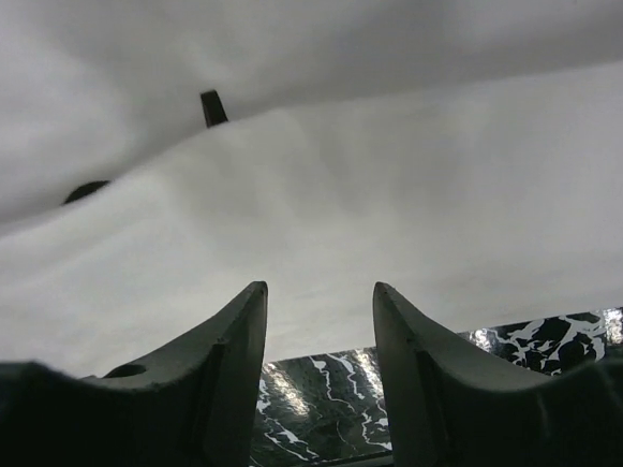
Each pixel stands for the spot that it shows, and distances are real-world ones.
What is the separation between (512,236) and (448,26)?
0.092 meters

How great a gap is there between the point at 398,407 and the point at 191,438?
5.6 cm

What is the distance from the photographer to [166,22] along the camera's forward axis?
0.140 metres

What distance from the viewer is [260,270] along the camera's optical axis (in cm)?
19.7

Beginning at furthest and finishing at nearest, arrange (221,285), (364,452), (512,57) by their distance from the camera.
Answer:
(364,452)
(221,285)
(512,57)

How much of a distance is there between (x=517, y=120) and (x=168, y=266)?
161 millimetres

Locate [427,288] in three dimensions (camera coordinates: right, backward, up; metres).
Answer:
(0.055, -0.197, -0.026)

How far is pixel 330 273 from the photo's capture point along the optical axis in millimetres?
196

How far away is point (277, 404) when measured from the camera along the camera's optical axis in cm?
26.1

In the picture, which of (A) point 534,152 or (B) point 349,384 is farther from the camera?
(B) point 349,384

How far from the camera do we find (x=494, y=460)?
0.175 feet

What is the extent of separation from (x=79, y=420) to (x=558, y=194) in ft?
0.582

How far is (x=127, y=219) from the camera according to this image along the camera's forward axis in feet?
0.610

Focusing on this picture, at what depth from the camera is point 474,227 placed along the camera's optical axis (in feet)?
0.580

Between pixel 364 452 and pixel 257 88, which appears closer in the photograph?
pixel 257 88

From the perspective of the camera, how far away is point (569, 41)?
0.440 ft

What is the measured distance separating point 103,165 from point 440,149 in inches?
5.27

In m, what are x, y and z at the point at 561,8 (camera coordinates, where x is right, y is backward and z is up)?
(0.079, -0.129, 0.071)

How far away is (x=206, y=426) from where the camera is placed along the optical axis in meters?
0.074

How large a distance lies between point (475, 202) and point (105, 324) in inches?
7.62

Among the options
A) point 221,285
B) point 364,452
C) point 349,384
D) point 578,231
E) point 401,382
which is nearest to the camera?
point 401,382

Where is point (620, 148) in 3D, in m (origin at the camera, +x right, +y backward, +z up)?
(0.116, -0.153, 0.032)
